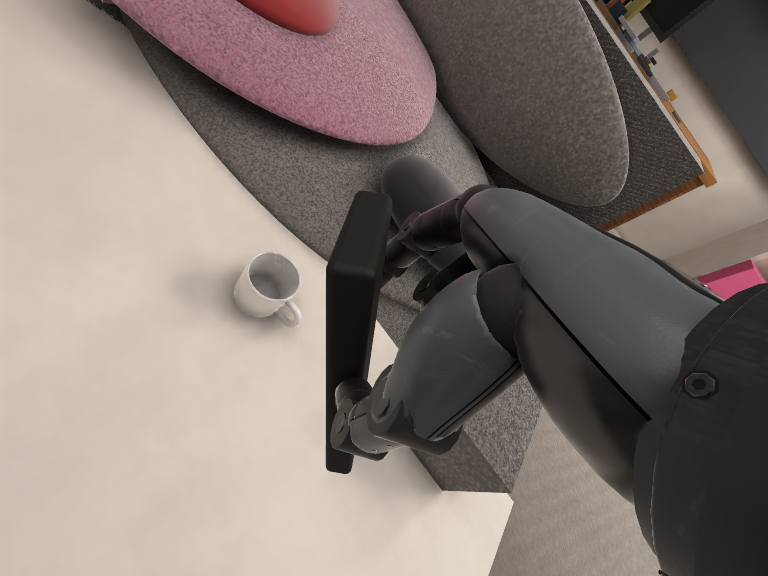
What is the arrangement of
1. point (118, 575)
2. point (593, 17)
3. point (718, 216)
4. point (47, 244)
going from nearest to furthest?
point (118, 575) < point (47, 244) < point (593, 17) < point (718, 216)

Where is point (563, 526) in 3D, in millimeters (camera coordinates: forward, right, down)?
(1426, 725, 963)

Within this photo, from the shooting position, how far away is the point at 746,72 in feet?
7.629

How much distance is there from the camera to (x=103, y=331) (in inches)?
16.24

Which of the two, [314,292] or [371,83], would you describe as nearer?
[314,292]

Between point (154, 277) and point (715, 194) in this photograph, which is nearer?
point (154, 277)

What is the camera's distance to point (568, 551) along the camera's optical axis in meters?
1.388

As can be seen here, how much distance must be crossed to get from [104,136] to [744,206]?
12.570 ft

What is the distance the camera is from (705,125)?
259.5cm

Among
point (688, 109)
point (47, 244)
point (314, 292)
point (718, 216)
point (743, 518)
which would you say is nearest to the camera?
point (743, 518)

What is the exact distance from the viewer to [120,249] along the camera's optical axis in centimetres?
45.6

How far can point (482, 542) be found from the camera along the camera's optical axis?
601mm

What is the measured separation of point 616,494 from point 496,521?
155.6cm

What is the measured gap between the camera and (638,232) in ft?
10.299

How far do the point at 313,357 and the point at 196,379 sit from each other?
16.6 centimetres

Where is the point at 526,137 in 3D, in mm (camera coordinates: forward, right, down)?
(957, 386, -408)

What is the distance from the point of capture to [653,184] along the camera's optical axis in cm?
95.1

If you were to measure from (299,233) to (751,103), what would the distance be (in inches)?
132.02

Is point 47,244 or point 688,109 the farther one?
point 688,109

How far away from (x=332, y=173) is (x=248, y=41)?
0.235 meters

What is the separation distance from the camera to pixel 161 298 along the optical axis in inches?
18.17

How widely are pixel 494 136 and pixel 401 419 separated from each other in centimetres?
106.5

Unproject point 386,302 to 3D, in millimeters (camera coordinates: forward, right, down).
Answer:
(689, 5, 28)
